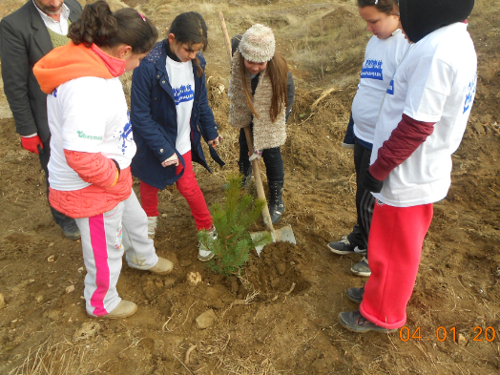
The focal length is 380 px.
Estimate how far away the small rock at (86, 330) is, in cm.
213.5
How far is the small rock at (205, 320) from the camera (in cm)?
228.7
